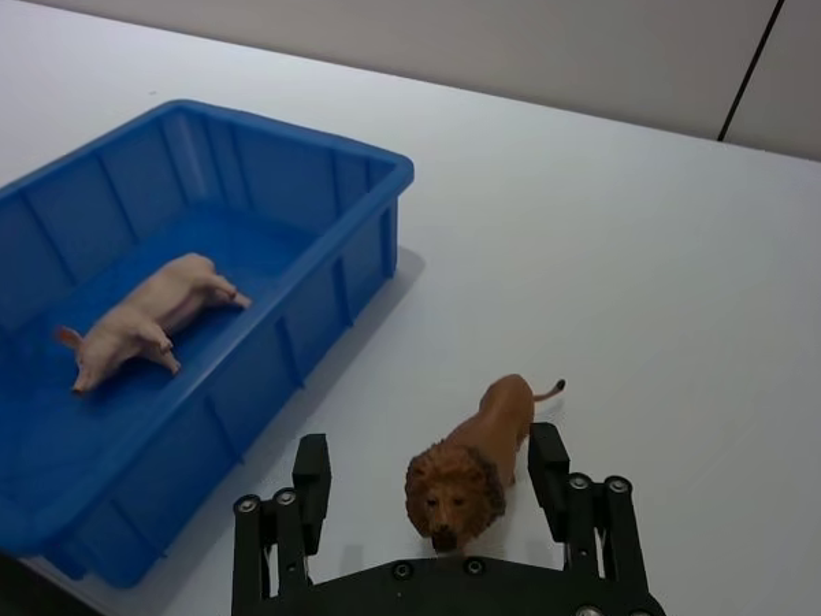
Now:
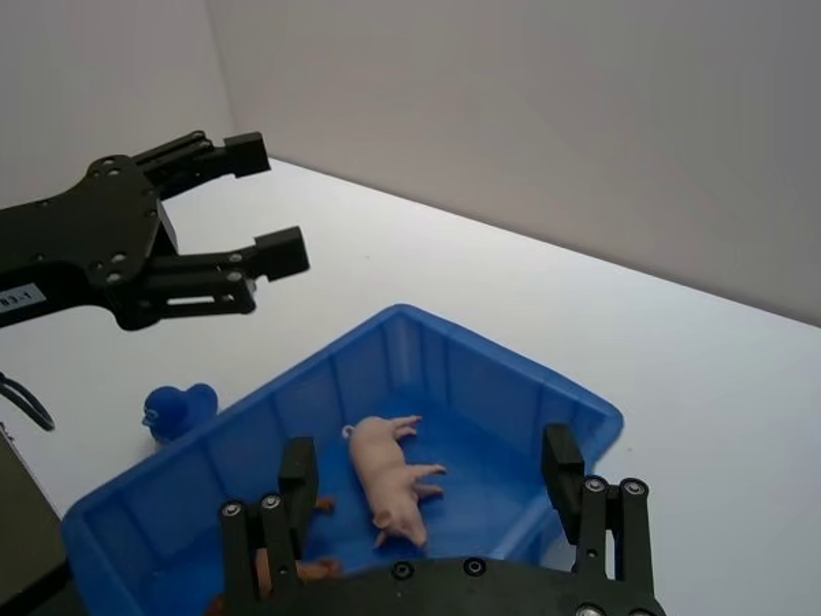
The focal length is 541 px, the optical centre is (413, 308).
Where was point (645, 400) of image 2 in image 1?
[448, 184]
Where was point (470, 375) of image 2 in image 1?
[263, 164]
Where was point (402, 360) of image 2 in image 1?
[193, 167]
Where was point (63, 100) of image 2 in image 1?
out of view
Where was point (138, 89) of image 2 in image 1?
out of view
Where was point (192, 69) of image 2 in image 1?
out of view
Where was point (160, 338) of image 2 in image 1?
out of view
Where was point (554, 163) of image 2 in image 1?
out of view
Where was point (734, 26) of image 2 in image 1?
out of view
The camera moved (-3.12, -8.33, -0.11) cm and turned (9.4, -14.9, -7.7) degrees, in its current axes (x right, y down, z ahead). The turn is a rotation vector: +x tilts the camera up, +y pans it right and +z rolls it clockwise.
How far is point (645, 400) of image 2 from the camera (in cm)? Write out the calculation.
Match in image 1: (448, 184)
Lens distortion: small
Without the rotation = (448, 184) rotated by (-9.4, 14.9, 7.7) degrees = (604, 286)
Parallax in y = 286 - 400 = -114 px
Pixels from centre = 286 - 308 = -22 px
Depth = (focal length * move down - pixels from centre * move ahead) / parallax = (541 * (-8.33) - (-22) * (-0.11)) / (-114) = (-4506.53 - 2.42) / (-114) = -4508.95 / (-114) = 39.6 cm
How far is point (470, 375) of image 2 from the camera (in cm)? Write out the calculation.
Match in image 1: (263, 164)
Lens distortion: small
Without the rotation = (263, 164) rotated by (-9.4, 14.9, 7.7) degrees = (423, 251)
Parallax in y = 251 - 375 = -124 px
Pixels from centre = 251 - 308 = -57 px
Depth = (focal length * move down - pixels from centre * move ahead) / parallax = (541 * (-8.33) - (-57) * (-0.11)) / (-124) = (-4506.53 - 6.27) / (-124) = -4512.8 / (-124) = 36.4 cm
